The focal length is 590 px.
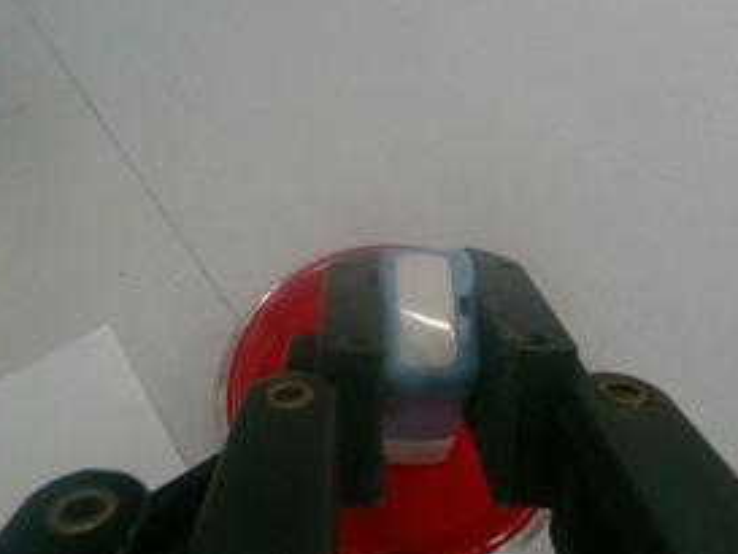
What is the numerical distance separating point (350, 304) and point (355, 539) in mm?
56

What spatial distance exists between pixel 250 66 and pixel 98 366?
12.0cm

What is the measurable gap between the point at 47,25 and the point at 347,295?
20.2 cm

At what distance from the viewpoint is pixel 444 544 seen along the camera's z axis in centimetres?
11.4

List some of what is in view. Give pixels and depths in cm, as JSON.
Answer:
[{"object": "small stamp", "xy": [423, 317], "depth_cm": 8.7}, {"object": "red dish", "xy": [268, 352], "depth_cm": 13.4}]

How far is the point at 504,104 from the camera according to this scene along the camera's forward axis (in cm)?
20.4

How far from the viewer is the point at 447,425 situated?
0.304ft

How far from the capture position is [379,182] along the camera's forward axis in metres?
0.18

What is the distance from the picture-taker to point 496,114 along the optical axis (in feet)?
0.66

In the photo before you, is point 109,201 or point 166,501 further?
point 109,201

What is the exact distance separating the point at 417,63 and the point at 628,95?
0.08m

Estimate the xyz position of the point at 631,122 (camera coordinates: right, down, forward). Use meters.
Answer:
(0.090, -0.053, 0.201)

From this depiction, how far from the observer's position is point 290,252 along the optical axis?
0.17 meters

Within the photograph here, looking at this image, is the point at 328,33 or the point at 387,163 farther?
the point at 328,33

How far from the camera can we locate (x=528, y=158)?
19.0 centimetres

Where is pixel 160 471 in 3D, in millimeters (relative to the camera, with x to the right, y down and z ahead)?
(-47, 44, 133)

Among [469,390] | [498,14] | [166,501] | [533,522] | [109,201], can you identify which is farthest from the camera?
[498,14]

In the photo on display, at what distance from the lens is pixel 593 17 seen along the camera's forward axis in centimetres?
23.3
